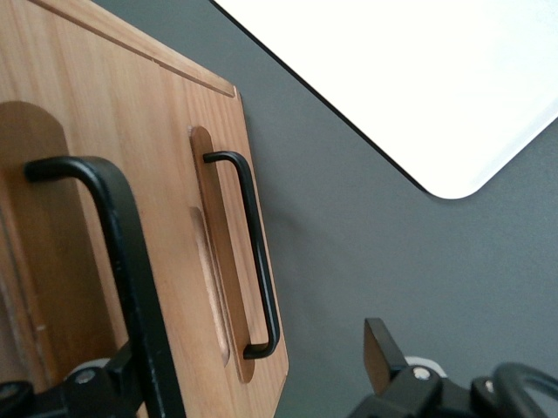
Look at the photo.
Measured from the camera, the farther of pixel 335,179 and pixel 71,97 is pixel 335,179.
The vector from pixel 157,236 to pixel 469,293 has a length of 32.3cm.
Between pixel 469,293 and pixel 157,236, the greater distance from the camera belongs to pixel 469,293.
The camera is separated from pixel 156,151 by 20.0cm.
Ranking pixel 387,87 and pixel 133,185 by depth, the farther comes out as pixel 387,87.
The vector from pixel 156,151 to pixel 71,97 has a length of 6.0cm.
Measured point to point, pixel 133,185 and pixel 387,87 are 26.7cm apart.
